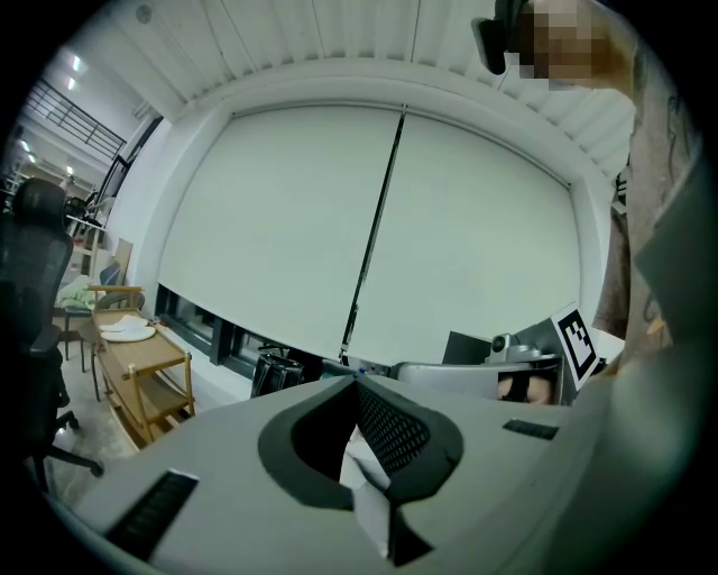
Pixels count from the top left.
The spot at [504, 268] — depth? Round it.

0.81 meters

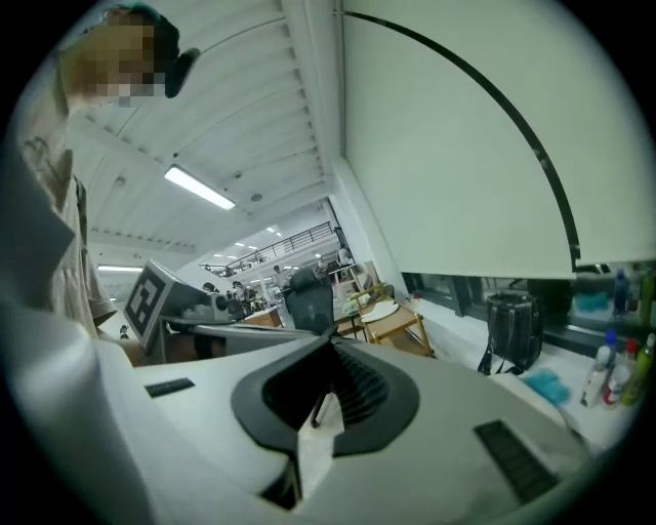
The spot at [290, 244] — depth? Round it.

4.93 meters

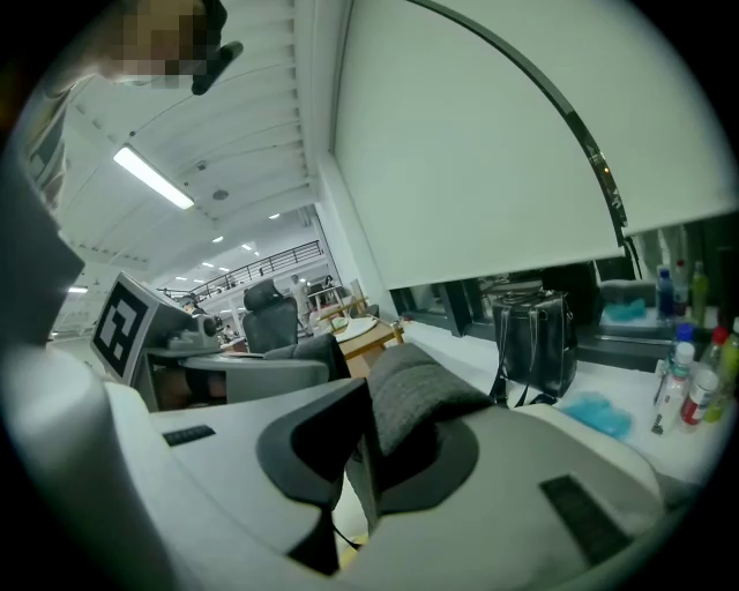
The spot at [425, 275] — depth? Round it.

1.00 meters

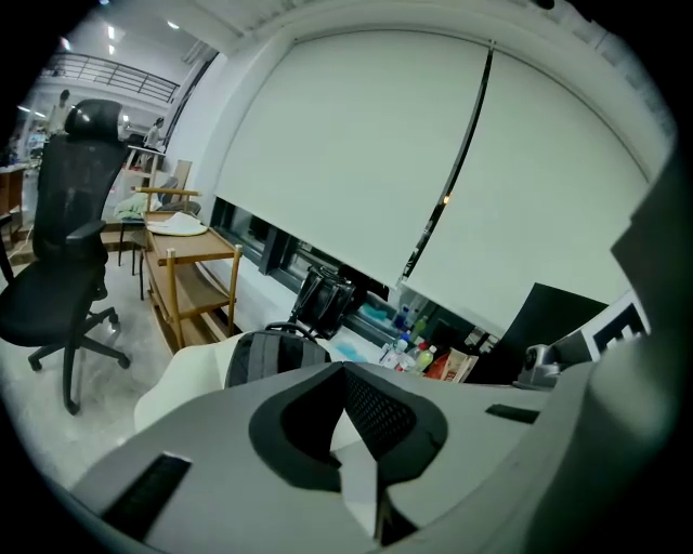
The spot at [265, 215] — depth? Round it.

0.94 meters

